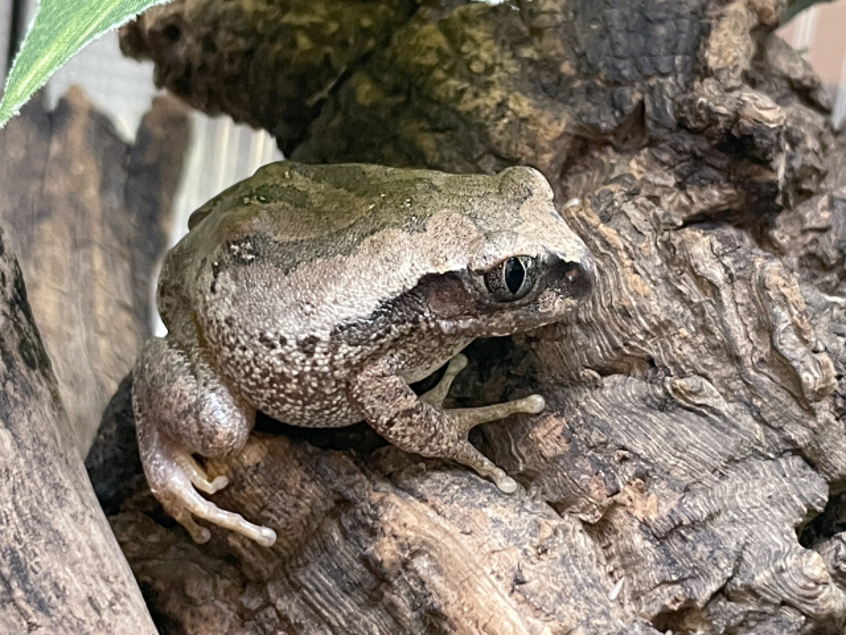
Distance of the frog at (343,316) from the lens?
121 millimetres.

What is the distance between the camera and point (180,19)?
154 millimetres.

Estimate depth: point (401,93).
145 millimetres.

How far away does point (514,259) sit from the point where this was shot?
119 millimetres.

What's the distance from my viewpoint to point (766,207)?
130 millimetres.

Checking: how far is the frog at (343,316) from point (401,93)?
38 millimetres.

